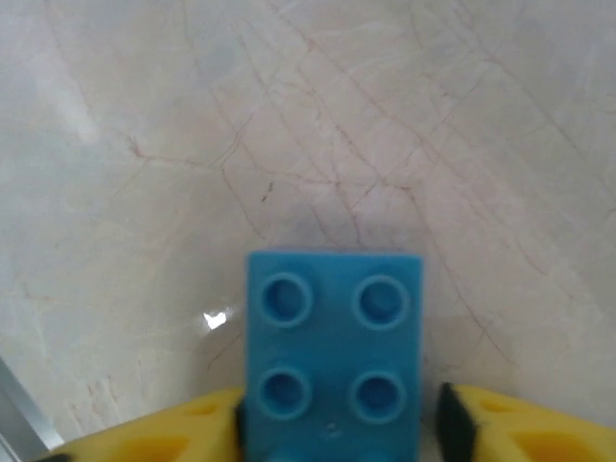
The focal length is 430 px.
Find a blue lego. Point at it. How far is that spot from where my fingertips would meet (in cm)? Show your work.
Where the fingertips would meet: at (348, 407), depth ≈ 9.3 cm
Blue lego: at (332, 399), depth ≈ 7.5 cm
Ahead = object depth - fingertip depth = 7.5 - 9.3 = -1.8 cm
Right of the fingertips ≈ -0.3 cm
Down from the fingertips ≈ -0.8 cm
Distance = √(ahead² + right² + down²) = √((-1.8)² + (-0.3)² + (-0.8)²) = 2.0 cm
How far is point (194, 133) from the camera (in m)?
0.094
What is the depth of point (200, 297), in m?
0.096
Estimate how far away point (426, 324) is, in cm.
9.4
